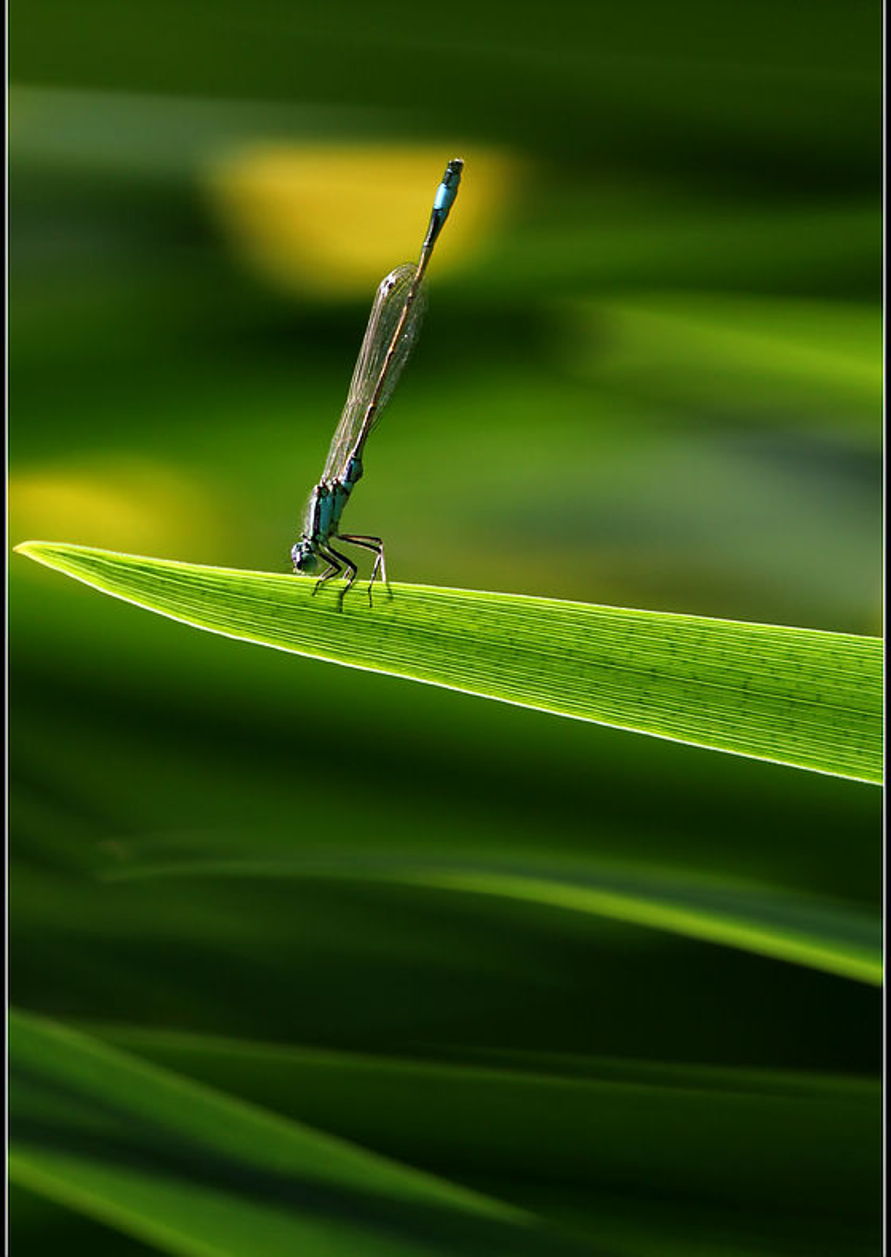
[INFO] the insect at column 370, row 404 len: 3.2 centimeters
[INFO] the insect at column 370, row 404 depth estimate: 7.9 centimeters
